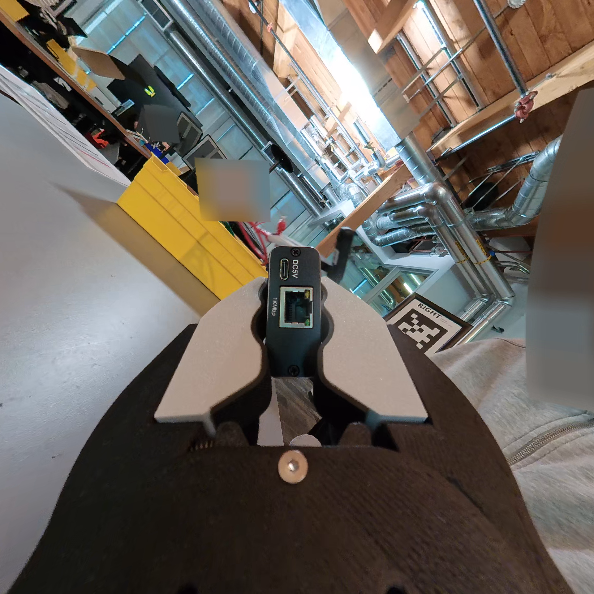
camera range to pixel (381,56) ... 9.0 ft
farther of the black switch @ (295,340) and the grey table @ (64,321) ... the grey table
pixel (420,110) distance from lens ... 9.7 ft
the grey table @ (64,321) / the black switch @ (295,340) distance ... 0.5 ft
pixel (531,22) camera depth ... 6.0 ft
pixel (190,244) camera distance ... 1.4 ft
